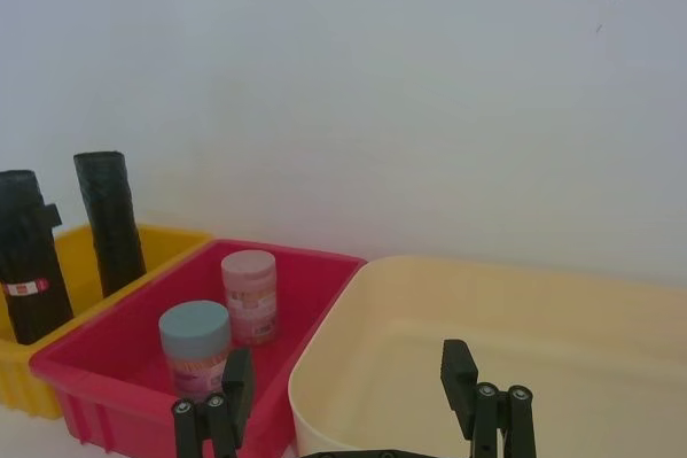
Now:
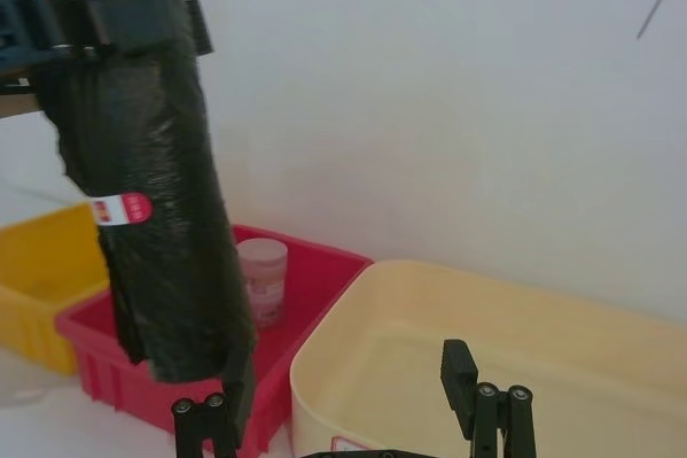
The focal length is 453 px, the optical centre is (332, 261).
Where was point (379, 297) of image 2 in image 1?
[376, 298]
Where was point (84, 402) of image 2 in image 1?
[71, 446]
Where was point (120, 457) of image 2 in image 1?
out of view
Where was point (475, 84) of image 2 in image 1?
[450, 64]
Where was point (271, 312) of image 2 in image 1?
[265, 327]
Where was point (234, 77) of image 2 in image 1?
[200, 87]
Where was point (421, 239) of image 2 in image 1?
[414, 232]
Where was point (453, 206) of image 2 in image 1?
[443, 193]
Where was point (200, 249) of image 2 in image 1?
moved
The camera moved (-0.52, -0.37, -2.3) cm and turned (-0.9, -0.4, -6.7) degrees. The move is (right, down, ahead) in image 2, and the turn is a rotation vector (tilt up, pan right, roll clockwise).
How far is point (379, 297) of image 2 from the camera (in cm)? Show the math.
Match in image 1: (376, 298)
Lens distortion: small
Corrected for the turn = (376, 298) rotated by (0.9, 0.4, 6.7) degrees = (375, 296)
Disparity in x = 375 - 379 = -4 px, too small to triangulate
Estimated depth ~ 45.6 cm
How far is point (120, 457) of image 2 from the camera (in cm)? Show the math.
Match in image 1: out of view, so can't triangulate
Estimated depth ~ 31.2 cm
